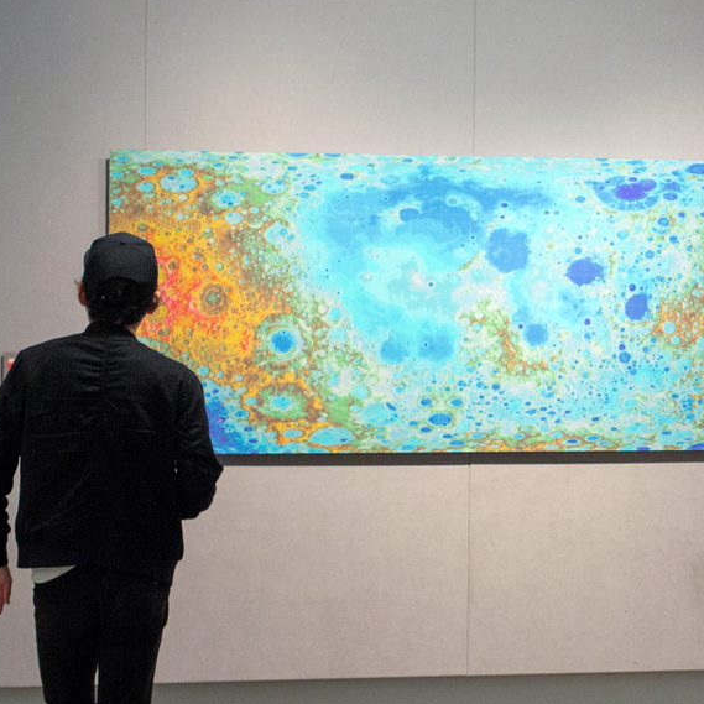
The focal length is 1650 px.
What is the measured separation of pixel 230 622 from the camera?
16.1ft

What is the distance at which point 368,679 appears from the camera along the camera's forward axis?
16.4 ft

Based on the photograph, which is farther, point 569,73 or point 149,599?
point 569,73

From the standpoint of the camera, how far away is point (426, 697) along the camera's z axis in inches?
198

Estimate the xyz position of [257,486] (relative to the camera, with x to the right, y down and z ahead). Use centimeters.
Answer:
(-28, 40, 492)

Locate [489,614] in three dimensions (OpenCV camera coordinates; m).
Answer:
(0.42, 0.80, 5.00)

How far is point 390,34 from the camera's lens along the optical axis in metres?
5.00

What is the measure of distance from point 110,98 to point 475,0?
1.13 m

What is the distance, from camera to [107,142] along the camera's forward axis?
4904 mm

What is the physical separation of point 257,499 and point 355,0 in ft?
4.96

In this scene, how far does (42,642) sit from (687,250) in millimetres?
2300

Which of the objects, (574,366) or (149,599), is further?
(574,366)

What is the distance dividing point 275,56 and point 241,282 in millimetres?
681

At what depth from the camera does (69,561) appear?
3.98m

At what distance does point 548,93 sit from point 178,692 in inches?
83.9

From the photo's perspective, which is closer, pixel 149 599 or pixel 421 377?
pixel 149 599

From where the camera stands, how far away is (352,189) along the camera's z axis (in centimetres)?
495

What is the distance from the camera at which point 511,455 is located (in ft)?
16.5

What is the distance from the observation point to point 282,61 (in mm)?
4971

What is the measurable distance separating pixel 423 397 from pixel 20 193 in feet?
4.33

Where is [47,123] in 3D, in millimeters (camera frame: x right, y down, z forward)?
(-879, -660, 4870)
